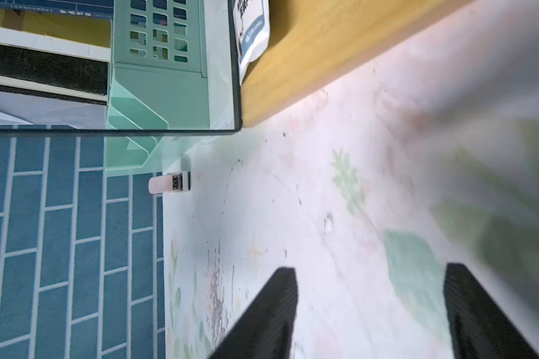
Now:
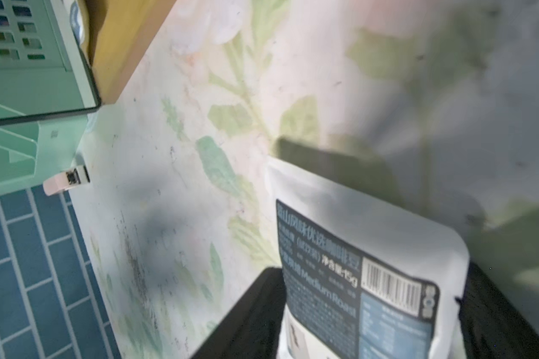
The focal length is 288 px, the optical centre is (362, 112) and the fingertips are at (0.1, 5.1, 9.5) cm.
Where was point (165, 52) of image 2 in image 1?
[365, 95]
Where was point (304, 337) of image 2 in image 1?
out of view
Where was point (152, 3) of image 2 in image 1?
[387, 32]
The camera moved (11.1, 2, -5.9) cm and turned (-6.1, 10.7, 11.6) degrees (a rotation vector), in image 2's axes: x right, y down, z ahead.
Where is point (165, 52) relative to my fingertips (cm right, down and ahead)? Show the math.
In image 1: (365, 95)
Lens distortion: small
With the camera's turn undone = (365, 95) rotated by (6.1, -10.7, -11.6) degrees = (304, 69)
Parallax in x = 304 - 165 = 139 px
Pixels from centre = 304 - 362 = -58 px
Depth = (focal length × move right - pixels from centre × move ahead) / parallax = (288 × 11.1 - (-58) × (-5.9)) / 139 = (3196.8 - 342.2) / 139 = 2854.6 / 139 = 20.5 cm
Right of the camera ≈ -14.1 cm
Down from the camera ≈ -4.1 cm
From the fingertips = (right, down, depth) - fingertips = (-14.1, -4.1, 20.5) - (0.1, 5.1, 9.5) = (-14.2, -9.2, 11.0) cm
Between the fingers? no
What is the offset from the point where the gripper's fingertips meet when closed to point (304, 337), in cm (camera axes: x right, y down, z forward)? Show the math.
In image 1: out of view, so can't triangulate
Depth ≈ 12.5 cm
Right of the camera ≈ -2.5 cm
Down from the camera ≈ 9.1 cm
From the fingertips = (right, down, depth) - fingertips = (-2.5, 9.1, 12.5) - (0.1, 5.1, 9.5) = (-2.6, 4.0, 3.0) cm
Between the fingers? no
